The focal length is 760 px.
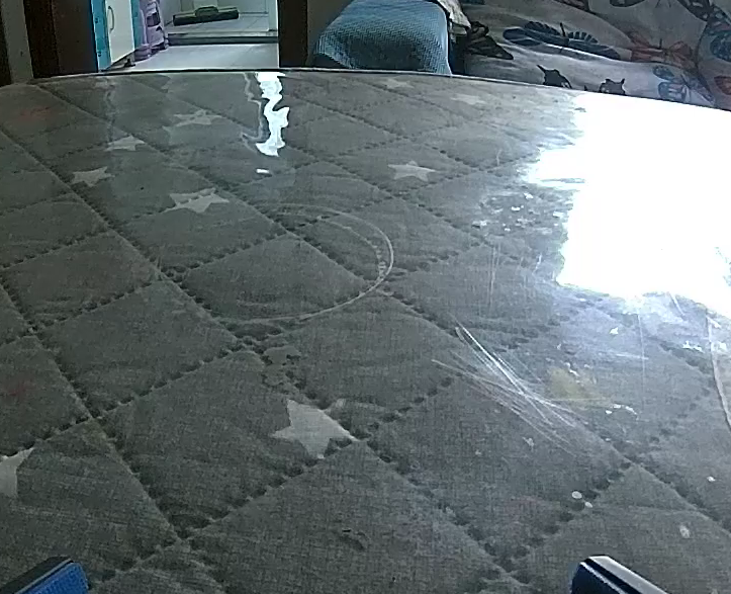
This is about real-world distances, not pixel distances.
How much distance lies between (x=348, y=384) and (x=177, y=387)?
50 mm

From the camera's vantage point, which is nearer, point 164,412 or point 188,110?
point 164,412

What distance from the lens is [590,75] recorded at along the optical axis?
60.28 inches

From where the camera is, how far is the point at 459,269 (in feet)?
0.913

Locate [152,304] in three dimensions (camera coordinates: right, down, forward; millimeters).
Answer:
(-74, 2, 253)

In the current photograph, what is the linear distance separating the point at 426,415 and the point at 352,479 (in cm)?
3.3

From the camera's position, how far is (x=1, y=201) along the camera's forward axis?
332mm

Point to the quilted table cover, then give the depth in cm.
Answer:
[165,321], 24.5 cm

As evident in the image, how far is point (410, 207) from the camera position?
0.323 meters

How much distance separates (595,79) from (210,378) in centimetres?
149.6

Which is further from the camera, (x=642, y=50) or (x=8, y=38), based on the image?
(x=8, y=38)

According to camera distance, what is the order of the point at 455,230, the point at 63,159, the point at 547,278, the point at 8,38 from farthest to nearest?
the point at 8,38 → the point at 63,159 → the point at 455,230 → the point at 547,278

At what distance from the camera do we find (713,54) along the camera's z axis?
157.5cm

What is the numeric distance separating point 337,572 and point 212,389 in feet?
0.247

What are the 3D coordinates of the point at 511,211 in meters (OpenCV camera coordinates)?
(0.064, -0.038, 0.326)

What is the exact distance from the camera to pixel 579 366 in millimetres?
229

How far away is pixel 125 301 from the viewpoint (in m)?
0.256

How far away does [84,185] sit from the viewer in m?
0.346
